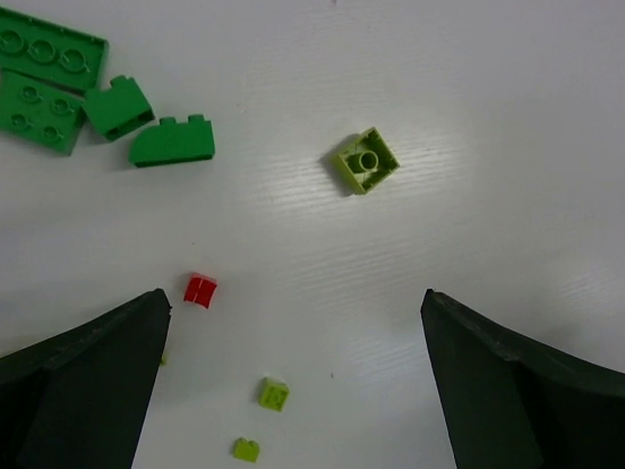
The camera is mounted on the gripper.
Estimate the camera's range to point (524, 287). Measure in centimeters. ~35.1 cm
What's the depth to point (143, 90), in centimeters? ~27.2 cm
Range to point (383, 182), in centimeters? ~31.5 cm
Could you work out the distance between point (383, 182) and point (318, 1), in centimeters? ~12.8 cm
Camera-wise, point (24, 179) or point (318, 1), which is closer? Point (24, 179)
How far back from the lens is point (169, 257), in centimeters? ~28.0 cm
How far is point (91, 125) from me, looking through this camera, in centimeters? ~26.5 cm
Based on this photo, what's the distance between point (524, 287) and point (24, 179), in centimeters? ~35.8 cm
